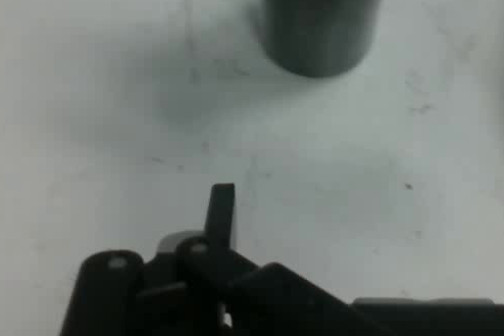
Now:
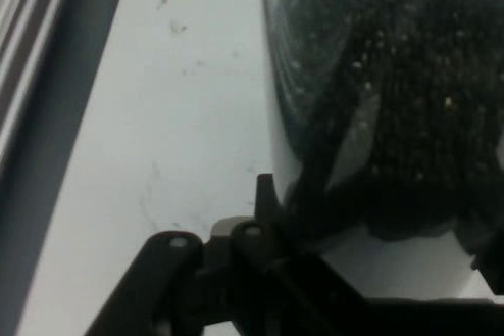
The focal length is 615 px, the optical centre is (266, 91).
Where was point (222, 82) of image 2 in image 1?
out of view
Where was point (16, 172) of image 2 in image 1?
out of view
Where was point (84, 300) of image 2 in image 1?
out of view
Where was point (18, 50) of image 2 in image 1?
out of view
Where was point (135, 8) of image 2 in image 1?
out of view
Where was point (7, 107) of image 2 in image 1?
out of view
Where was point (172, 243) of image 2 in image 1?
on the gripper
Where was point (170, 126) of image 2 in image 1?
out of view
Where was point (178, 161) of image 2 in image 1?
out of view
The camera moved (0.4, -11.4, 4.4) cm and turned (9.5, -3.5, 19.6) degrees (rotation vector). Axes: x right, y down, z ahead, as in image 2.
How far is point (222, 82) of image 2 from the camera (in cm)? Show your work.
In image 1: out of view, so can't triangulate
Depth by eye ~ 43.3 cm
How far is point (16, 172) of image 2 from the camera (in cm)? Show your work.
In image 1: out of view, so can't triangulate
Depth by eye ~ 60.4 cm
